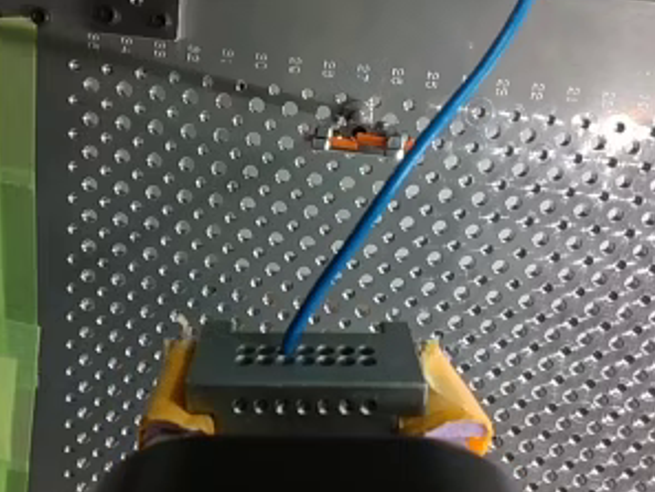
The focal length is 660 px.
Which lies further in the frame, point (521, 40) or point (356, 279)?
point (356, 279)

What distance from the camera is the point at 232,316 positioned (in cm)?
43.0

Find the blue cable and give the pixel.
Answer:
(398, 170)

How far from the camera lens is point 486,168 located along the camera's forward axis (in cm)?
40.3

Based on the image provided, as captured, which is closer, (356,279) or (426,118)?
(426,118)

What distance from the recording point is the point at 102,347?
43.9cm

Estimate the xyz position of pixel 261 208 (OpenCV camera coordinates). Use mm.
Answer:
(-41, -23, 412)

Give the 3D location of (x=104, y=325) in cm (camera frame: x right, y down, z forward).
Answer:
(-14.8, 5.3, 43.4)

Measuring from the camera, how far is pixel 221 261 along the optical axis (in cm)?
42.1

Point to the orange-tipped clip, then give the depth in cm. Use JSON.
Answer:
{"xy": [360, 142], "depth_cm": 24.2}

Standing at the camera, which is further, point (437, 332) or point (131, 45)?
point (437, 332)

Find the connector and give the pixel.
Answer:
(307, 378)

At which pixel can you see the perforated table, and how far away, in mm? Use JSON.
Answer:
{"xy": [596, 318], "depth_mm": 424}

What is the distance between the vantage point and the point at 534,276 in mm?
419

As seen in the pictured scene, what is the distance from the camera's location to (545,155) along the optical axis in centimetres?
40.0

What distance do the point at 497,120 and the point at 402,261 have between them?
3.94 inches

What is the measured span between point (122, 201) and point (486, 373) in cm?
25.9

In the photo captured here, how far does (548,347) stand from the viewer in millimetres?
430

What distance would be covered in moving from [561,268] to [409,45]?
0.164 meters

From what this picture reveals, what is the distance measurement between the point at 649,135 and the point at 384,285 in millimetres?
175

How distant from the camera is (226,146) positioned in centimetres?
40.4
